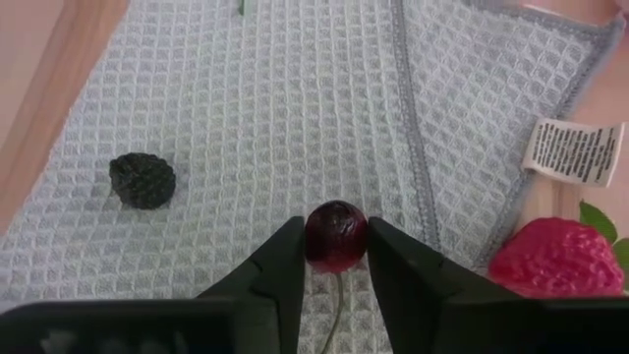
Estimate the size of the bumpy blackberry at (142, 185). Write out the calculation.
True size ≈ 2.2 cm
Opposite edges: (142, 152), (142, 208)
Size in pixels = 208 - 152 = 56 px
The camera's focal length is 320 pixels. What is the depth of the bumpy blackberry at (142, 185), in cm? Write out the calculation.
Distance from the camera = focal length · true size / size in pixels = 320 · 2.2 / 56 = 12.6 cm
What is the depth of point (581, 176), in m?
0.118
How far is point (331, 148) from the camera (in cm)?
13.3
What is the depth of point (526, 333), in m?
0.042
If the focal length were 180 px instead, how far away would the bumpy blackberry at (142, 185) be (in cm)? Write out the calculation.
Distance from the camera = focal length · true size / size in pixels = 180 · 2.2 / 56 = 7.1 cm
